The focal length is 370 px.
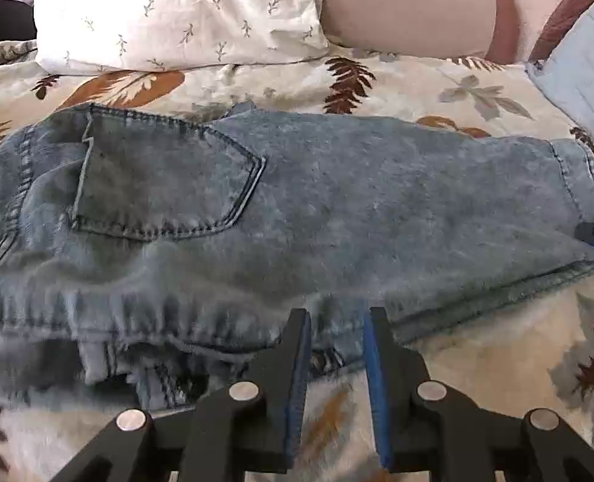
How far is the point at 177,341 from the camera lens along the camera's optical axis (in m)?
0.145

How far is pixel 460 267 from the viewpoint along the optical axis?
0.767ft

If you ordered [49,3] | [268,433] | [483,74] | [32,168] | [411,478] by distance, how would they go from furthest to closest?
[483,74]
[49,3]
[32,168]
[411,478]
[268,433]

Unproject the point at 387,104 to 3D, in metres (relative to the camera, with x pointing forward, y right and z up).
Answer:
(0.390, 0.100, 0.153)

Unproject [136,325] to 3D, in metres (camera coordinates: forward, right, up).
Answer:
(0.139, -0.066, -0.035)

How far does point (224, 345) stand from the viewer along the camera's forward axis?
0.508 feet

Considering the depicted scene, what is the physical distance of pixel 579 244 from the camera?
26.9 cm

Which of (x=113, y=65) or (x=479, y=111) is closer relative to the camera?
(x=113, y=65)

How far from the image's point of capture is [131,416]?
67 mm

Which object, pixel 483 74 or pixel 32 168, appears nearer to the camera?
pixel 32 168

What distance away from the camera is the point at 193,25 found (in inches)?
14.10

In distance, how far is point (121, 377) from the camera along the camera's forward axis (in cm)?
15.7

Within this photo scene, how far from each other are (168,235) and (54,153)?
0.319 ft

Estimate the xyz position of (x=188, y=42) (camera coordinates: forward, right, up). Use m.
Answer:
(0.368, -0.129, 0.222)

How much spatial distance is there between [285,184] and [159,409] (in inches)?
6.19

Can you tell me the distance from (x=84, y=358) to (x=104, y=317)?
21 mm

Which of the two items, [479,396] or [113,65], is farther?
[113,65]

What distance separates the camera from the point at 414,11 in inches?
19.33

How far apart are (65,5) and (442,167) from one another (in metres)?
0.458

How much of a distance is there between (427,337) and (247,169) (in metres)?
0.159

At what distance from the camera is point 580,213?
12.07 inches

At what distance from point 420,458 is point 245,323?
0.110 metres

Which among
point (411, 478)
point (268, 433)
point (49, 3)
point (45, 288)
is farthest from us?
point (49, 3)
